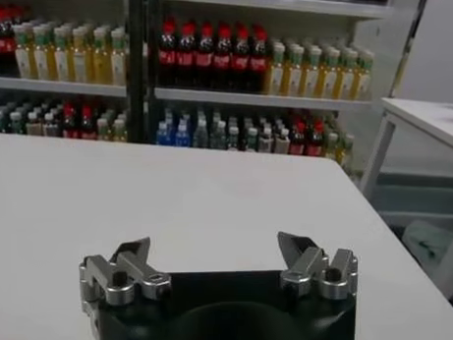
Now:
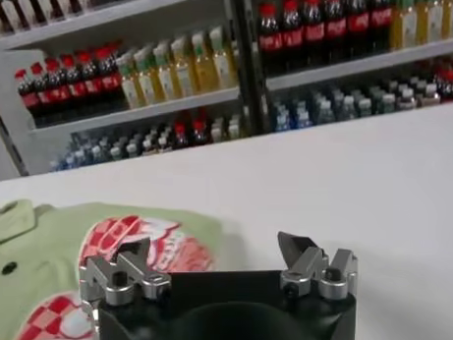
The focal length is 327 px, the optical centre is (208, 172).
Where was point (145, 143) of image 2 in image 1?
[31, 115]
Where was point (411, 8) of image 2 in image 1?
[280, 64]
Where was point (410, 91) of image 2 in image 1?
[269, 130]
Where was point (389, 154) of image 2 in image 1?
[150, 178]
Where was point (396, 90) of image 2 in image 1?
[261, 126]
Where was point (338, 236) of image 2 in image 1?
[62, 225]
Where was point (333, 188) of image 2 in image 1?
[92, 193]
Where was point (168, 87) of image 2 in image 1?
[63, 68]
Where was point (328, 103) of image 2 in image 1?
[204, 122]
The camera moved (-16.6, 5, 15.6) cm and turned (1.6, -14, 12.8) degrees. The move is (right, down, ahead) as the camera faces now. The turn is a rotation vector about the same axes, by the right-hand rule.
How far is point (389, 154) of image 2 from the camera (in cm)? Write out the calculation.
In image 1: (150, 178)
Lens distortion: small
With the camera's turn undone = (150, 178) rotated by (-1.6, 14, -12.8) degrees = (234, 191)
Disparity in x = 234 − 389 = -155 px
Pixels from centre = 234 − 208 = 26 px
Depth = (focal length × move right − pixels from centre × move ahead) ÷ disparity = (327 × (-16.6) − 26 × 15.6) ÷ (-155) = (-5428.2 − 405.6) ÷ (-155) = -5833.8 ÷ (-155) = 37.6 cm
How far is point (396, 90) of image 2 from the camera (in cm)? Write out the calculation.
In image 1: (261, 126)
Lens distortion: small
With the camera's turn undone = (261, 126) rotated by (-1.6, 14, -12.8) degrees = (335, 112)
Disparity in x = 335 − 396 = -61 px
Pixels from centre = 335 − 208 = 127 px
Depth = (focal length × move right − pixels from centre × move ahead) ÷ disparity = (327 × (-16.6) − 127 × 15.6) ÷ (-61) = (-5428.2 − 1981.2) ÷ (-61) = -7409.4 ÷ (-61) = 121.5 cm
